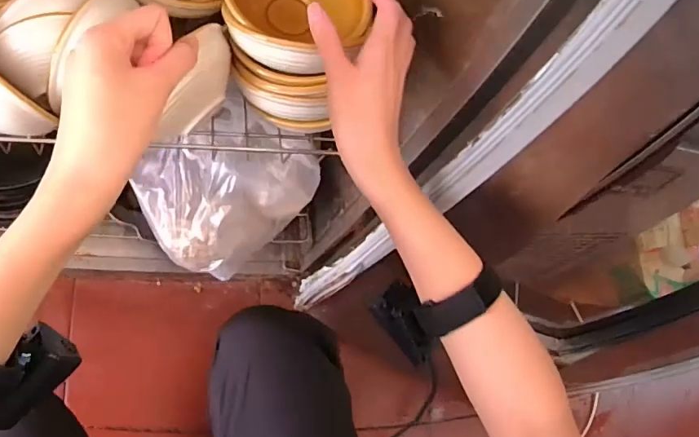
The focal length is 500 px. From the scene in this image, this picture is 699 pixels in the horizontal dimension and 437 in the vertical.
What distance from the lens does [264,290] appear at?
786 mm

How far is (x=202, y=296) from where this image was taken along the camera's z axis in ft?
2.52

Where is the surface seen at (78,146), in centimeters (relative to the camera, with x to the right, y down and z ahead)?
(-12.1, -3.3, 20.1)

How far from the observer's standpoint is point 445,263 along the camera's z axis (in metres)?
0.34

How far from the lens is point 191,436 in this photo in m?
0.70

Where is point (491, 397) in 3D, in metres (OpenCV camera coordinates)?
(0.105, 0.117, 0.319)

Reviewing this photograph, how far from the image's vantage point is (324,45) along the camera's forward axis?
1.089ft

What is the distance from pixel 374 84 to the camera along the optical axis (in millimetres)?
329

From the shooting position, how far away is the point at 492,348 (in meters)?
0.32

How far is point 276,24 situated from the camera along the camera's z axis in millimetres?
424

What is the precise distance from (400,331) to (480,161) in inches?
5.20

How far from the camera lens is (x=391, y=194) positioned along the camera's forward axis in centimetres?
33.8

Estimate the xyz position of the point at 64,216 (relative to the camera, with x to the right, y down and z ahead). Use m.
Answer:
(-0.123, 0.000, 0.194)
